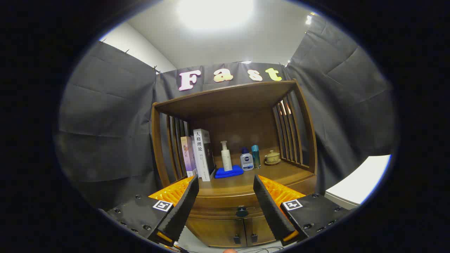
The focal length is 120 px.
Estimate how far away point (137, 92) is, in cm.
83.9
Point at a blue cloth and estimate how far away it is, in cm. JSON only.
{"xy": [222, 174], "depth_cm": 49.6}
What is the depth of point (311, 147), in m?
0.32
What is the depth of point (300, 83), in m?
1.12
